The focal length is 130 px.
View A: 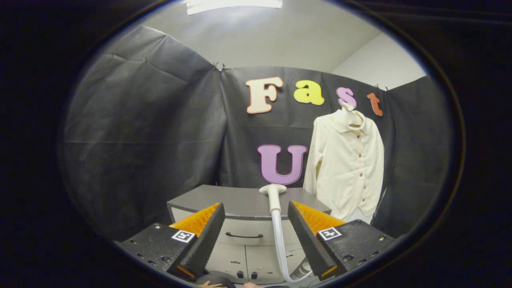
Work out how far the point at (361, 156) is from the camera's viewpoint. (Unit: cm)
46.7

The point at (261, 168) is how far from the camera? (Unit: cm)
84.0

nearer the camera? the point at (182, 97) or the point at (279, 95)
point at (182, 97)

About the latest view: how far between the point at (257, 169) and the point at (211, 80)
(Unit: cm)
78.6

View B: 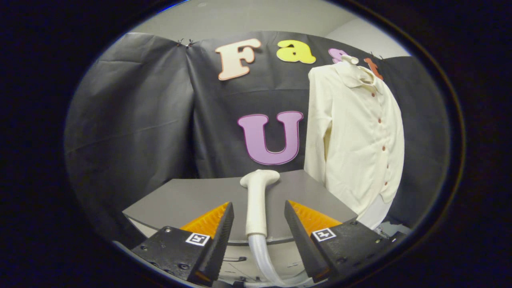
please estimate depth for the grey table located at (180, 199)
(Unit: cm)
27.0

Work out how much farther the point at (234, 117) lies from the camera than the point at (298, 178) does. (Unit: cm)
25.8

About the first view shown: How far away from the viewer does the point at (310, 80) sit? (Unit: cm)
85.5

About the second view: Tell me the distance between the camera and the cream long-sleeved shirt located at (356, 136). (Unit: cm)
27.9

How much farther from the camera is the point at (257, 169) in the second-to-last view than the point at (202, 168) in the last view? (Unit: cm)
24.5

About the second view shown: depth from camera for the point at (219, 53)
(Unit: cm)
53.2

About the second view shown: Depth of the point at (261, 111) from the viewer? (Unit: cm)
59.7

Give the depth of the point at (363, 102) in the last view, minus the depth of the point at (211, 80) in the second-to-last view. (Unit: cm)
-48.6

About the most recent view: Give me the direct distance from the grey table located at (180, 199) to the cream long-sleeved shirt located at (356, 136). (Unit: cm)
50.1

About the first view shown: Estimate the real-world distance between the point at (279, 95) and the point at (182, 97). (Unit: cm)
62.4

